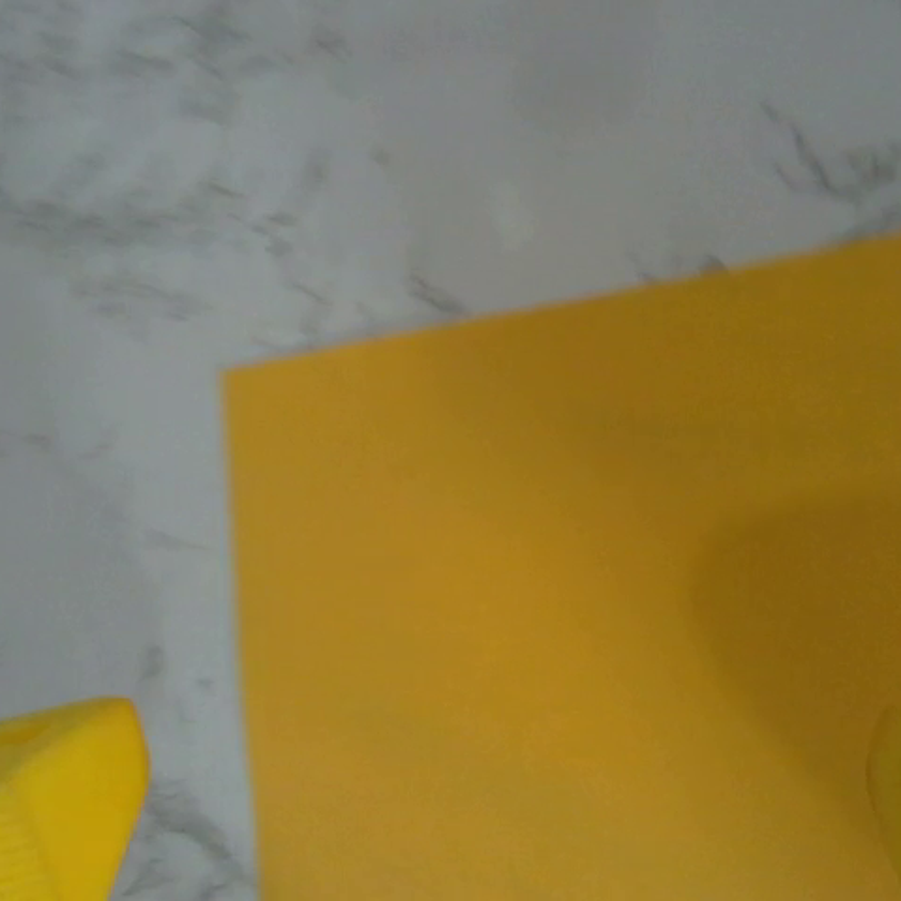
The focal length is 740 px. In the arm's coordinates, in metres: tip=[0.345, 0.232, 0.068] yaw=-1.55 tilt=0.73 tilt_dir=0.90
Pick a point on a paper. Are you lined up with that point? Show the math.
Paper: pixel (599, 571)
Spot straight below the gripper: (670, 655)
Gap right in the image ≈ -0.015 m
Gap up in the image ≈ 0.014 m
Image right, in the arm's axes = (cos(yaw), sin(yaw)) = (cos(-1.55), sin(-1.55)) = (0.021, -1.000)
Image up, in the arm's axes = (-sin(yaw), cos(yaw)) = (1.000, 0.021)
Move = gap right × image right + gap up × image up = -0.015 × (0.021, -1.000) + 0.014 × (1.000, 0.021) = (0.014, 0.015) m
New position = tip + move = (0.345, 0.232) + (0.014, 0.015) = (0.359, 0.247) m
Distance to move = √(0.014² + 0.015²) = 0.021 m
Lined up (within 0.02 m)? 0.021 ≥ 0.02, so no
